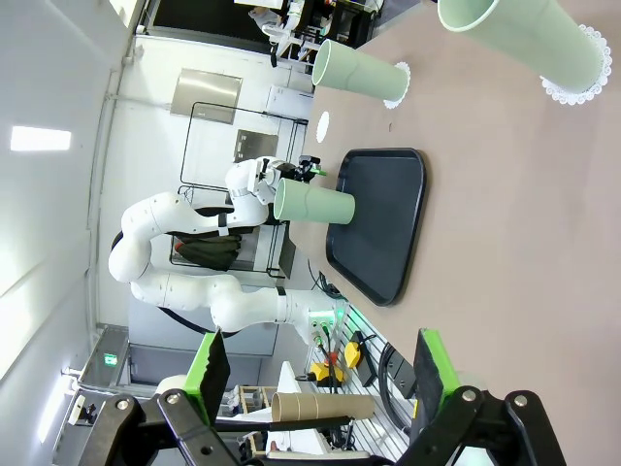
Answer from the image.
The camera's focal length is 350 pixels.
1. Is the distance from the camera to point x=102, y=357 smaller than the distance from the camera to point x=437, y=318?
No
2. From point x=507, y=408, how far is point x=549, y=348 in centimetres?
Around 25.9 centimeters, point to point.
3. More than 45 centimeters between the camera and point x=549, y=348?
No
4. Is point x=281, y=79 at a shallower depth than point x=245, y=187?
No
